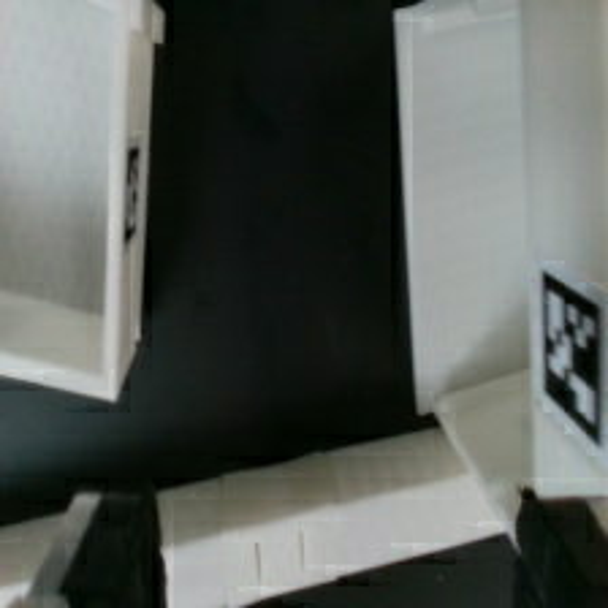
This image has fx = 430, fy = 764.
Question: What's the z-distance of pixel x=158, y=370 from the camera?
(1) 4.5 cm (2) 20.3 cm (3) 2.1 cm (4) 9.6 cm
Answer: 2

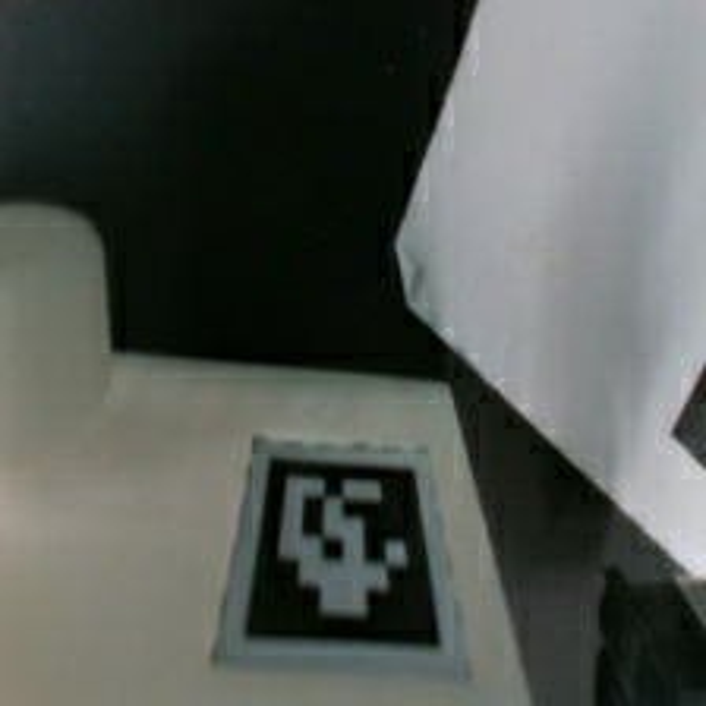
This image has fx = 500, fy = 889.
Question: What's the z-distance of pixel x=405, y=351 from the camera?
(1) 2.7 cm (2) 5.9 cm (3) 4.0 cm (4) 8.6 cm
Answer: 4

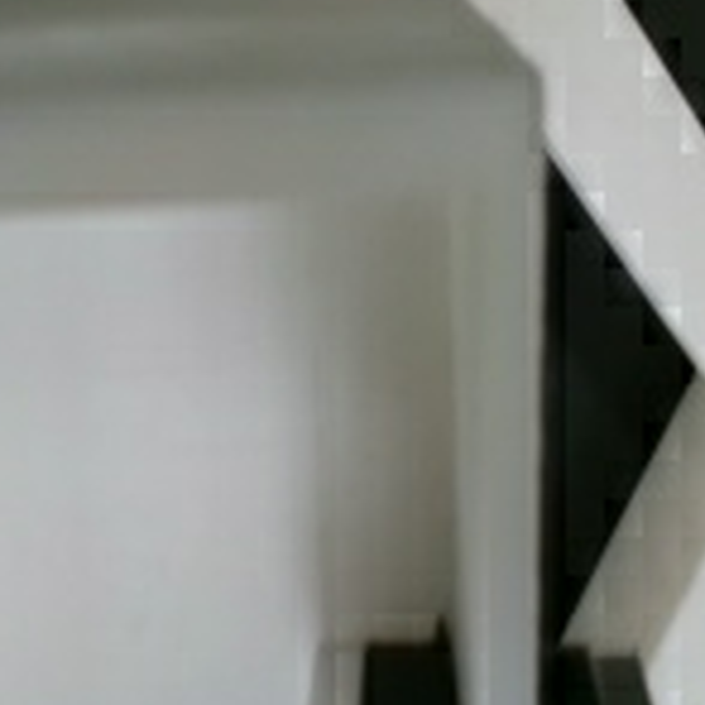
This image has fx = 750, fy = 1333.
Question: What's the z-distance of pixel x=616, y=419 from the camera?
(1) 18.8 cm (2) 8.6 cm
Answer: 1

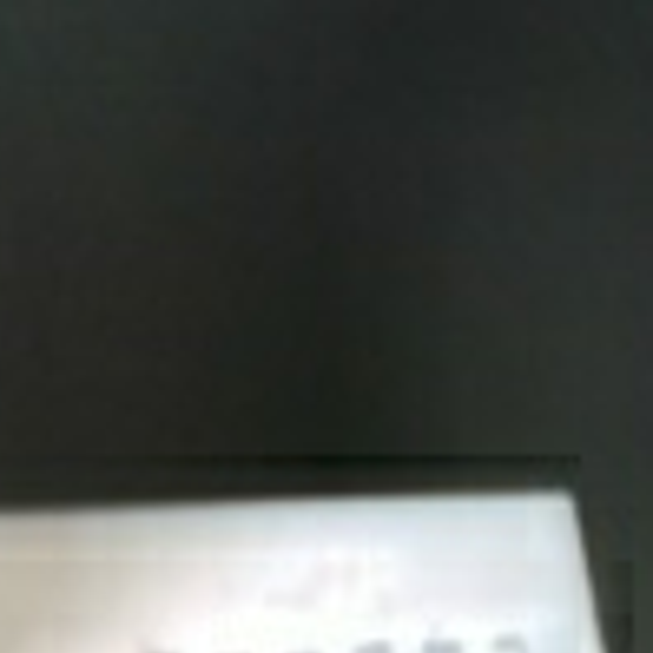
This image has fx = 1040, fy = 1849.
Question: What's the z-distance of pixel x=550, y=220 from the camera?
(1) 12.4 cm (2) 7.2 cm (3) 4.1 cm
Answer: 1

